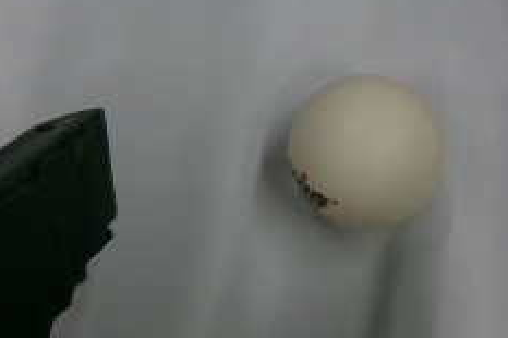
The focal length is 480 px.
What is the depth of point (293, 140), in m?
0.116
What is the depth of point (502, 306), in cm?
13.4
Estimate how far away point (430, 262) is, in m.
0.136
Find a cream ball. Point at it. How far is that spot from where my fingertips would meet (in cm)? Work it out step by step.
Where the fingertips would meet: pixel (341, 142), depth ≈ 11.4 cm
Cream ball: pixel (365, 151), depth ≈ 10.7 cm
Ahead = object depth - fingertip depth = 10.7 - 11.4 = -0.7 cm
Right of the fingertips ≈ 0.5 cm
Down from the fingertips ≈ 0.2 cm
Straight-line distance = sqrt(ahead^2 + right^2 + down^2) = sqrt((-0.7)^2 + 0.5^2 + 0.2^2) = 0.9 cm
